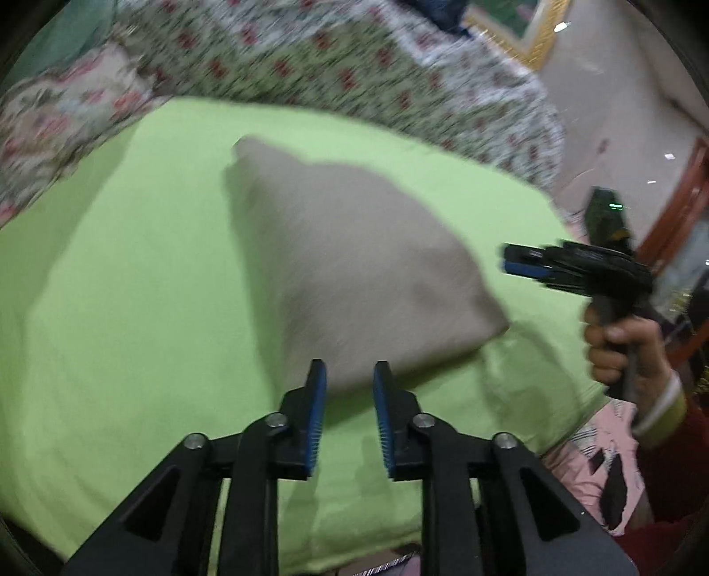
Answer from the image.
How far back from the lens is the lime-green sheet at (132, 310)? Not visible? Then just say "None".
6.6in
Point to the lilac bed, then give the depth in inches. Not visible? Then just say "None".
None
Point to the beige folded cloth. Not visible? Then just say "None".
(355, 248)
